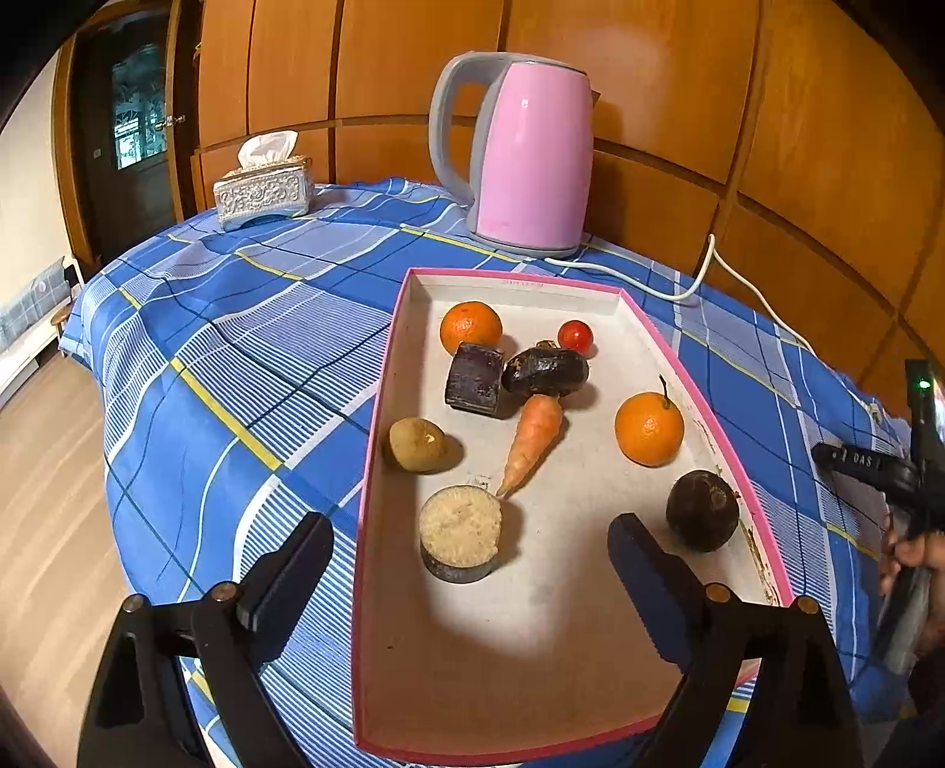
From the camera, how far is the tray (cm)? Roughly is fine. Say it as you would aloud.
eleven centimetres
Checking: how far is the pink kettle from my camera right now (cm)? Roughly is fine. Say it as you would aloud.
twenty-nine centimetres
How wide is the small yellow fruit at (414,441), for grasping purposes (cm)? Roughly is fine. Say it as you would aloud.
three centimetres
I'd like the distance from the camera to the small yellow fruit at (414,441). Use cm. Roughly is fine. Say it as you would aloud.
sixteen centimetres
